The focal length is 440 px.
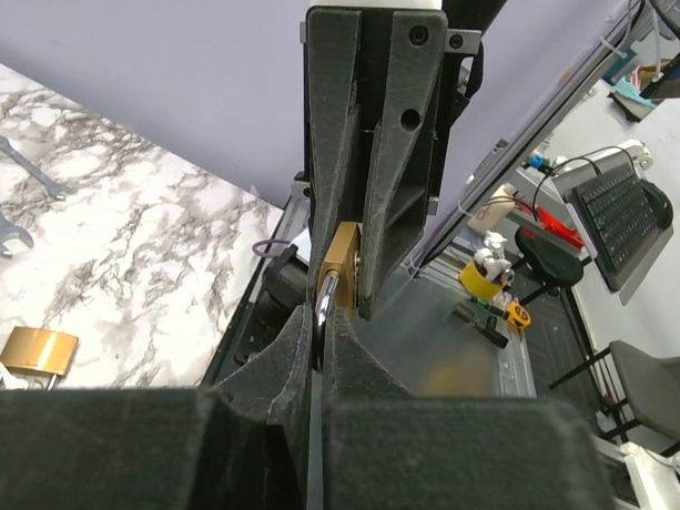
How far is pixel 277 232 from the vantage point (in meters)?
0.818

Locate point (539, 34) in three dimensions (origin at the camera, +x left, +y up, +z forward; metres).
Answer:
(-0.292, 0.322, 0.634)

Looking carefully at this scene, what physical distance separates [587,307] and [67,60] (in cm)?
293.3

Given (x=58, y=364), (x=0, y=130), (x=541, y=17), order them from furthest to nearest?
1. (x=0, y=130)
2. (x=541, y=17)
3. (x=58, y=364)

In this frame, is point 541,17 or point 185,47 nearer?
point 541,17

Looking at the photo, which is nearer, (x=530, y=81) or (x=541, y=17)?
(x=541, y=17)

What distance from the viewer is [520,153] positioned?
72.3cm

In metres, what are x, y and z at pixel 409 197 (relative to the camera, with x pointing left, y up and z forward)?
(-0.032, 0.026, 0.201)

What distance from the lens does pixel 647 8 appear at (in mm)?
555

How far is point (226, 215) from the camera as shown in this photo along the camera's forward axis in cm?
78.5

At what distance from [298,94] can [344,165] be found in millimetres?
629

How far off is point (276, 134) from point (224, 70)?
139 millimetres

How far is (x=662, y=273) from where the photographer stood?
7.642 ft

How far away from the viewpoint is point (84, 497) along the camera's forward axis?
0.096 feet

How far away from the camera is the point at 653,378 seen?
1880 millimetres

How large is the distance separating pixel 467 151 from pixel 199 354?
0.557 metres

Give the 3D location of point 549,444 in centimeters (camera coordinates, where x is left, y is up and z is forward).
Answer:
(-1.6, -1.4, 3.2)

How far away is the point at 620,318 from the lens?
8.123 feet

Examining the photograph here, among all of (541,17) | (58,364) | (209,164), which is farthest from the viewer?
(209,164)

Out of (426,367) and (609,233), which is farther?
(426,367)

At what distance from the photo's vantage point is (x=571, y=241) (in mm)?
1359

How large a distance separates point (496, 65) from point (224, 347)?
0.590m

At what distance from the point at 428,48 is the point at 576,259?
186.9 cm
